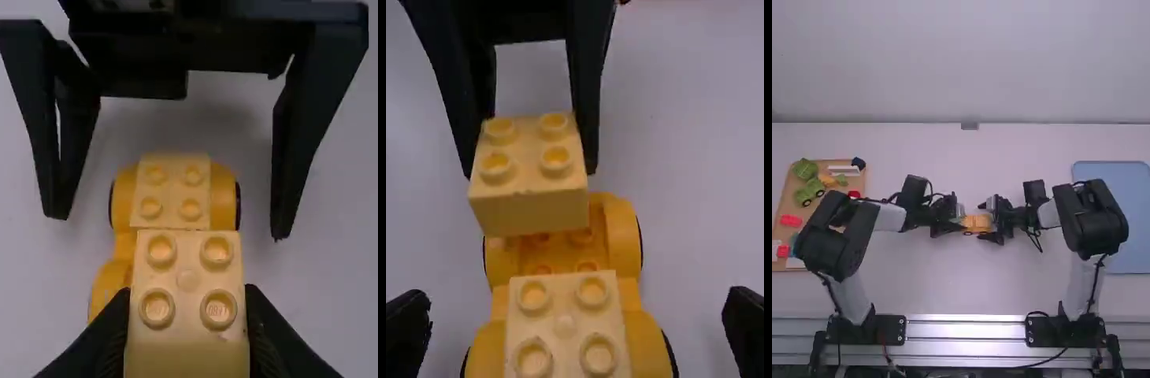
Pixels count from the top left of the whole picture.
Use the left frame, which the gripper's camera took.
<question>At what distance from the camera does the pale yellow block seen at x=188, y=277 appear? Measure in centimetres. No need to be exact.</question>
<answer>~9 centimetres</answer>
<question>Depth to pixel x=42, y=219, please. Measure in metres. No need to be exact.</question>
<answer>~0.17 metres</answer>
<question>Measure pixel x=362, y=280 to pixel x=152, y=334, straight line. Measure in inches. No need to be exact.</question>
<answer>~5 inches</answer>
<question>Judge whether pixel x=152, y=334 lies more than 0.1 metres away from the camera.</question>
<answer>no</answer>
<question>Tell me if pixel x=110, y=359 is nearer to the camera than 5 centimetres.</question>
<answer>no</answer>
